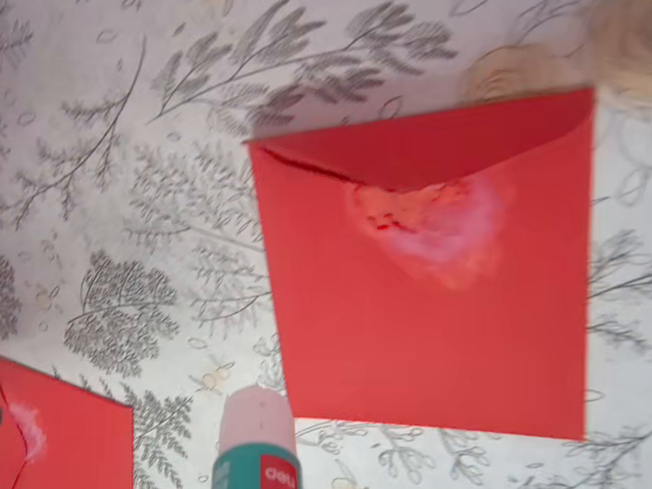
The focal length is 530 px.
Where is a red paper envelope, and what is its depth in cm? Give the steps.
Position in the image: (424, 216)
Endpoints: (267, 255), (587, 264)
Span in pixels = sqrt((587 - 267)**2 + (264 - 255)**2) = 320 px
Real span ~ 11.5 cm
Depth = focal length * real span / span in pixels = 530 * 11.5 / 320 = 19.0 cm
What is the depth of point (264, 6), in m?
0.190
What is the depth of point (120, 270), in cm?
25.4
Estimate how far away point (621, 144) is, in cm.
16.5
